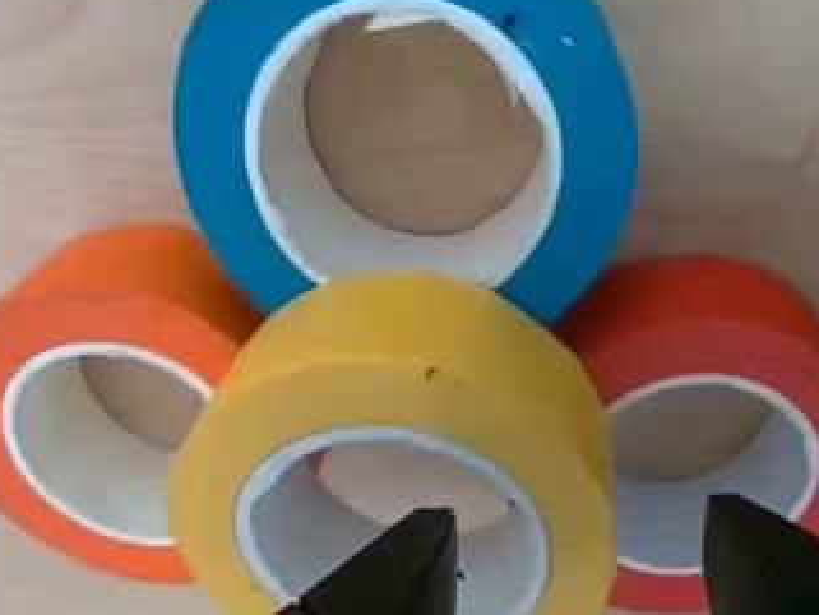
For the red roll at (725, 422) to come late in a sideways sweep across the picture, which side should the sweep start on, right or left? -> left
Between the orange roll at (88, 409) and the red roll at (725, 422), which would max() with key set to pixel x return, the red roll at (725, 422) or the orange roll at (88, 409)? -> the red roll
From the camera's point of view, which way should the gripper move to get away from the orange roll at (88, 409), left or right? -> right
